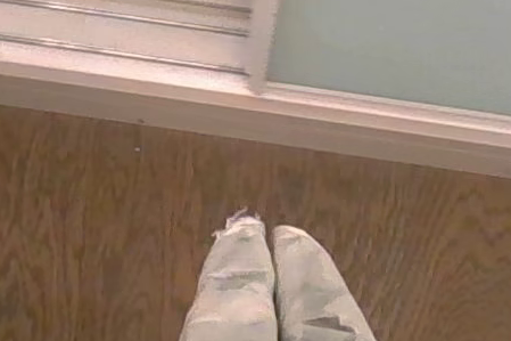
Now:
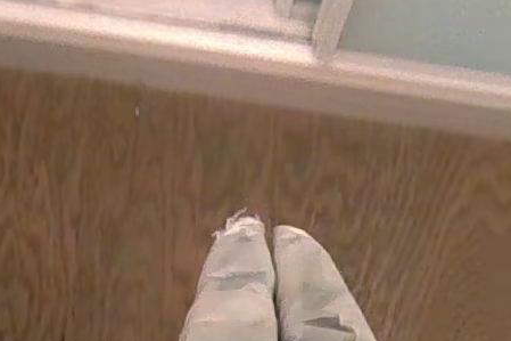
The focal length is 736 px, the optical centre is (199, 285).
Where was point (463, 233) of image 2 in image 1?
[453, 264]
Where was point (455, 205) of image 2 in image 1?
[444, 238]
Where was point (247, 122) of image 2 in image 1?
[243, 159]
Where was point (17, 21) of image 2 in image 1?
[24, 63]
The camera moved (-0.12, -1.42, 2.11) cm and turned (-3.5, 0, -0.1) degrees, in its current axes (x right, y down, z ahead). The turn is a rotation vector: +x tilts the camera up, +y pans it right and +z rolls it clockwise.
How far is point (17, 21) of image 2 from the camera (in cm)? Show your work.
In image 1: (24, 63)
Lens distortion: small
Corrected for the turn = (24, 63) rotated by (3.5, 0, 0.1) degrees = (21, 13)
Disparity in y = 13 - 21 = -8 px, too small to triangulate
Depth by eye ≈ 64.7 cm
